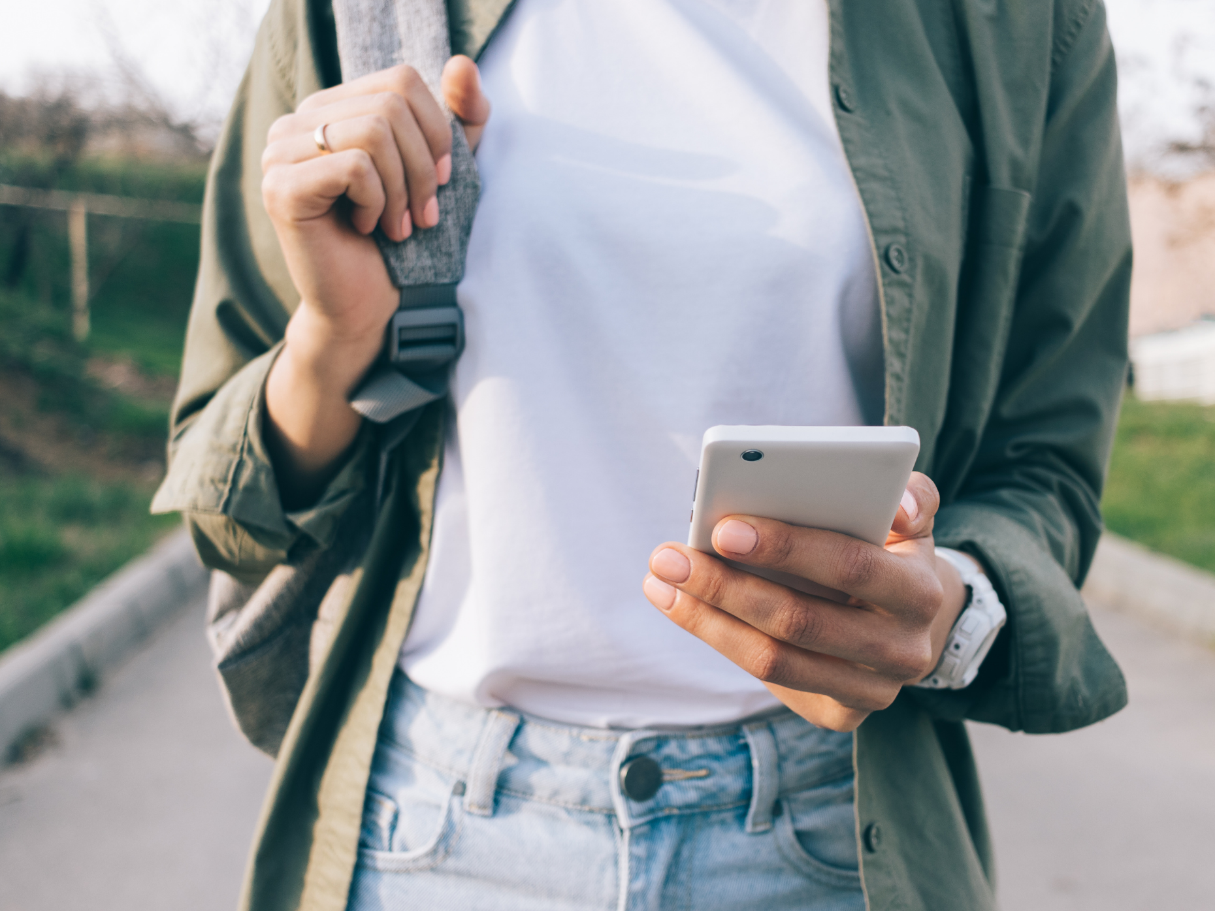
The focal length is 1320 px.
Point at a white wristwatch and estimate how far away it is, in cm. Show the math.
Location: (967, 628)
Opposite edges: (954, 689), (980, 571)
Size in the image = √((980 - 954)² + (689 - 571)²) = 121 px
True size ≈ 4.5 cm
Depth = focal length · true size / size in the image = 1320 · 4.5 / 121 = 49.1 cm
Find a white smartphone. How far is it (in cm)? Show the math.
Location: (802, 481)
Opposite edges: (693, 494), (911, 469)
Size in the image = √((911 - 693)² + (494 - 469)²) = 219 px
True size ≈ 7.0 cm
Depth = focal length · true size / size in the image = 1320 · 7.0 / 219 = 42.2 cm
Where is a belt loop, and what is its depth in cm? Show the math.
Location: (488, 761)
Opposite edges: (474, 813), (502, 711)
Size in the image = √((502 - 474)² + (813 - 711)²) = 106 px
True size ≈ 4.0 cm
Depth = focal length · true size / size in the image = 1320 · 4.0 / 106 = 49.8 cm
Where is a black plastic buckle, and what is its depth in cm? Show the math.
Location: (425, 329)
Opposite edges: (406, 372), (446, 285)
Size in the image = √((446 - 406)² + (372 - 285)²) = 96 px
True size ≈ 3.7 cm
Depth = focal length · true size / size in the image = 1320 · 3.7 / 96 = 50.9 cm
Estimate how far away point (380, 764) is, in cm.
52.2
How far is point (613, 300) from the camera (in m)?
0.514
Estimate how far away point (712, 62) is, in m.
0.528
